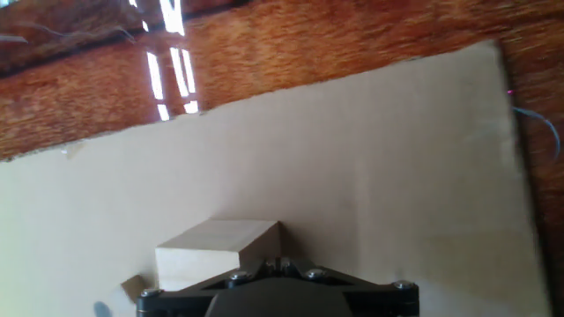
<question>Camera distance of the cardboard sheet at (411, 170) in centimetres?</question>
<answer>24.0</answer>
